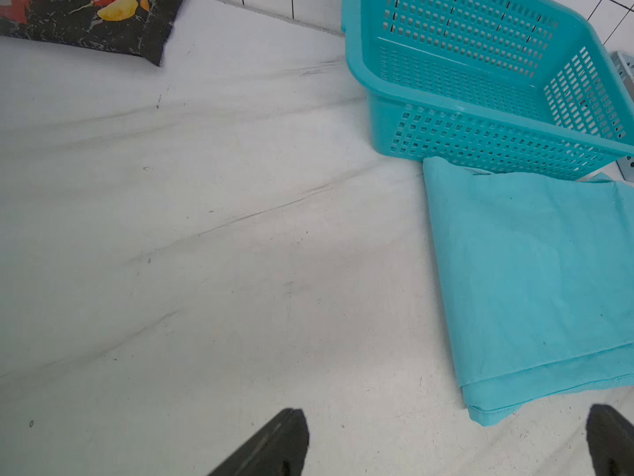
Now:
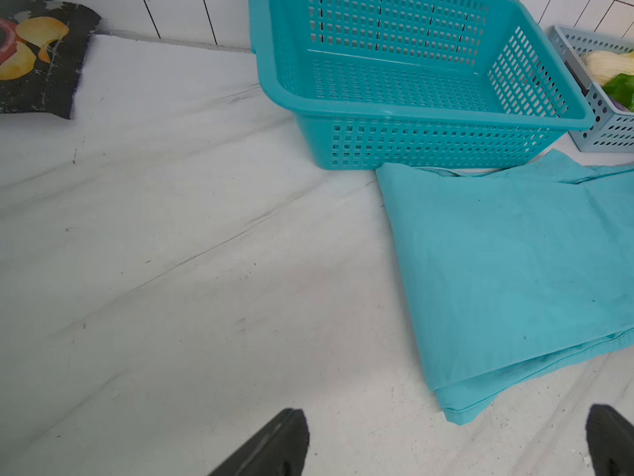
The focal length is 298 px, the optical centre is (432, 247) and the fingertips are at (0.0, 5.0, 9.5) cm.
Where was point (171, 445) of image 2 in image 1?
[213, 390]
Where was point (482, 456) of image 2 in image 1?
[499, 462]
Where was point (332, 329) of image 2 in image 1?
[371, 308]
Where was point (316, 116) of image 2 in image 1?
[390, 100]
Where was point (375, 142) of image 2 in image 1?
[437, 135]
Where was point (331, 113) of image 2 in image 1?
[405, 99]
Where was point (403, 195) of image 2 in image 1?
[444, 190]
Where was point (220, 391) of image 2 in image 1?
[262, 347]
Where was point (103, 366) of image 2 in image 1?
[161, 301]
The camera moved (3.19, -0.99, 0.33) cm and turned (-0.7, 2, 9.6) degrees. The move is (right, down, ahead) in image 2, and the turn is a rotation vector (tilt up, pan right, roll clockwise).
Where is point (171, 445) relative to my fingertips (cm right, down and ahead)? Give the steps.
Match in image 1: (213, 390)
Lens distortion: small
Without the rotation = (213, 390) rotated by (0.7, -2, -9.6) degrees = (226, 425)
Disparity in x = 226 − 171 = 55 px
Pixels from centre = 226 − 432 = -206 px
Depth = (focal length × move right − pixels from centre × move ahead) ÷ disparity = (298 × 3.19 − (-206) × 0.33) ÷ 55 = (950.62 − (-67.98)) ÷ 55 = 1018.6 ÷ 55 = 18.5 cm
Right of the camera ≈ -16.3 cm
Down from the camera ≈ 11.6 cm
From the fingertips = (right, down, depth) − fingertips = (-16.3, 11.6, 18.5) − (0.0, 5.0, 9.5) = (-16.3, 6.6, 9.0) cm
Between the fingers? no
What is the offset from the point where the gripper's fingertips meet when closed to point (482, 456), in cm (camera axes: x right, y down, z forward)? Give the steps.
Match in image 1: (499, 462)
Lens distortion: small, but non-square pixels can throw off triangulation
Depth by eye ≈ 24.6 cm
Right of the camera ≈ 4.1 cm
Down from the camera ≈ 16.2 cm
From the fingertips = (right, down, depth) − fingertips = (4.1, 16.2, 24.6) − (0.0, 5.0, 9.5) = (4.1, 11.2, 15.1) cm
Between the fingers? no
